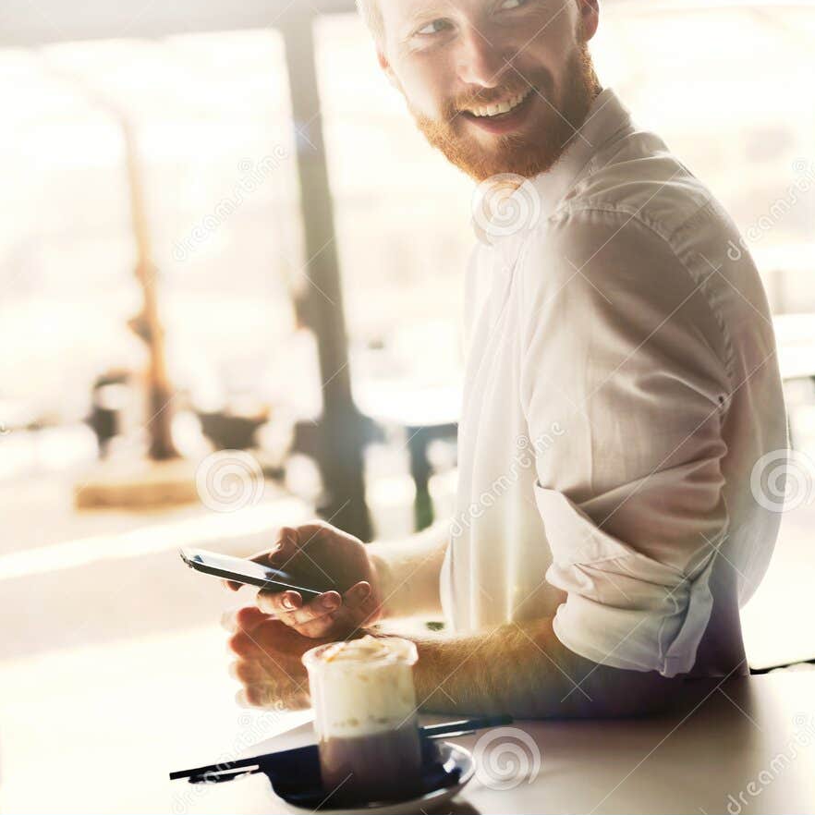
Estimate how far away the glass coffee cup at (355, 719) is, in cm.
94.8
